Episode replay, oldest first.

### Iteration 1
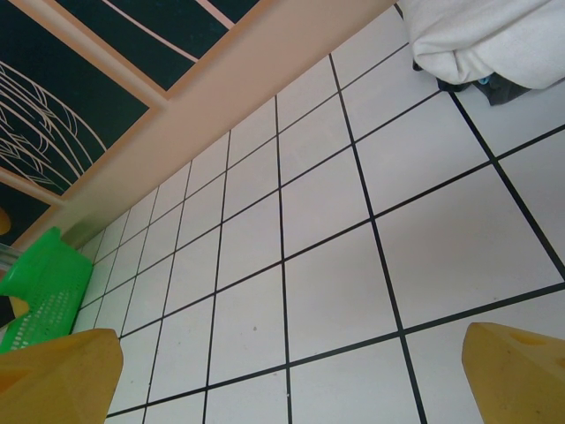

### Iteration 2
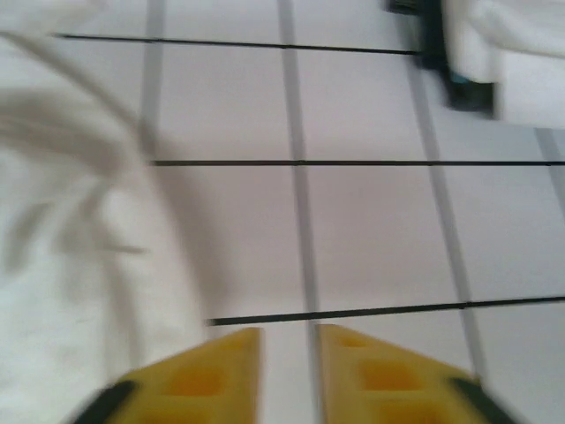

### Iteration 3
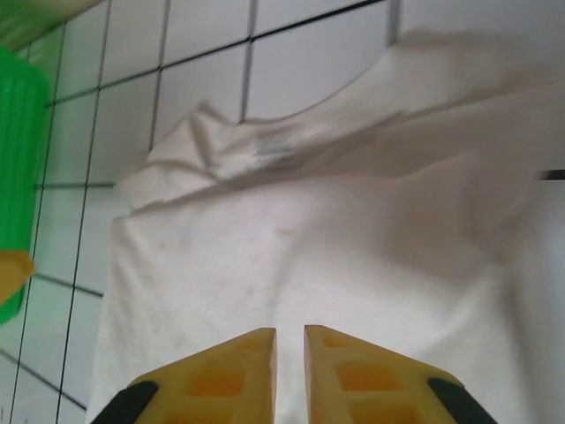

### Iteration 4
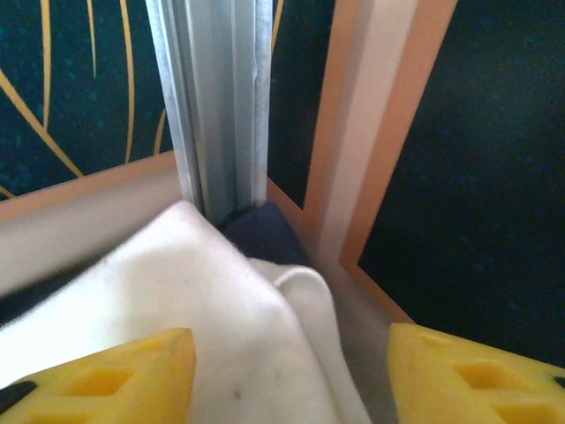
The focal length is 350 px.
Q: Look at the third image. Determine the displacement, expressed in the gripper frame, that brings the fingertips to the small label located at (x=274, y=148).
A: Left by 0.008 metres / up by 0.012 metres / forward by 0.147 metres
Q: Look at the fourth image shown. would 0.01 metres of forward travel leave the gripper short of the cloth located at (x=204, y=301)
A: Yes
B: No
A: A
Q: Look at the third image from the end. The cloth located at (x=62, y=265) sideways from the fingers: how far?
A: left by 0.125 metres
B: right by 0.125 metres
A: A
